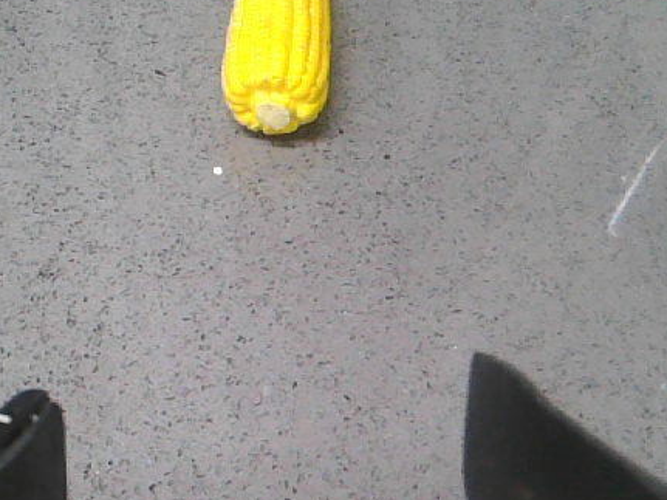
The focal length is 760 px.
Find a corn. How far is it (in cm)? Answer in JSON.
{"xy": [279, 39], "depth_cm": 35.3}
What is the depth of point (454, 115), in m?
0.39
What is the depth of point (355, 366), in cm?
30.2
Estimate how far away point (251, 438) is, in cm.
28.3
